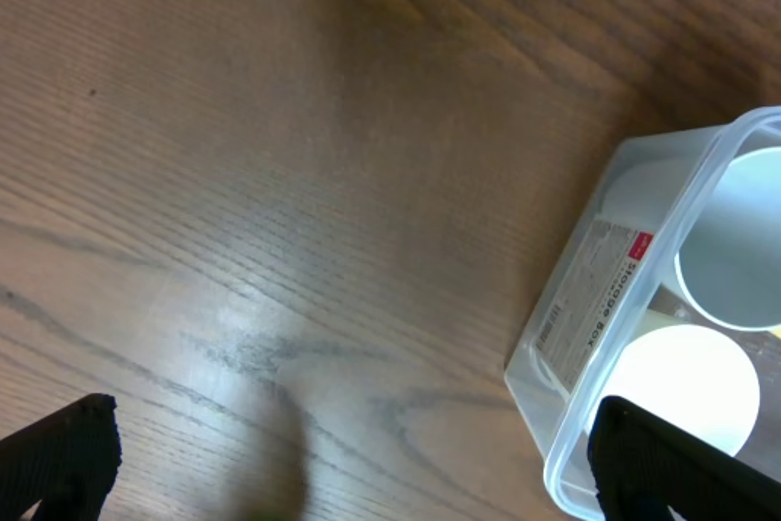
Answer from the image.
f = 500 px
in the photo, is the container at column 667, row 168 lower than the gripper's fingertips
no
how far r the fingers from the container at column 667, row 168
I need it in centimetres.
20.1 centimeters
